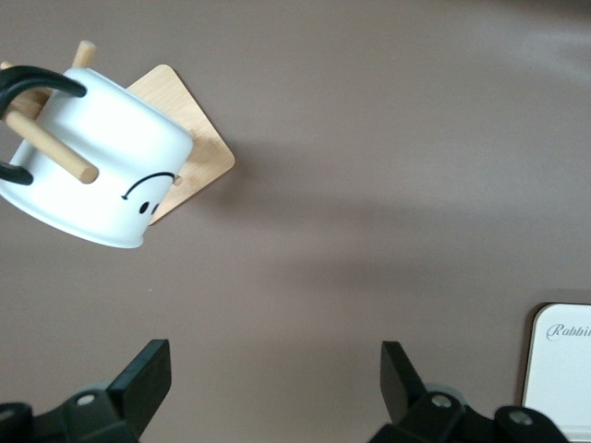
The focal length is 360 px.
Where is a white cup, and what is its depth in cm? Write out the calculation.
Pixel: (138, 148)
Endpoints: (61, 229), (135, 96)
Size in pixels = sqrt((135 - 61)^2 + (229 - 96)^2) = 152 px
True size: about 8.8 cm
Depth = focal length * true size / size in pixels = 360 * 8.8 / 152 = 20.8 cm
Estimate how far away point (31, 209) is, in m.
0.199
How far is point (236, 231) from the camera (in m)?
0.503
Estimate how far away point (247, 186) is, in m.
0.497
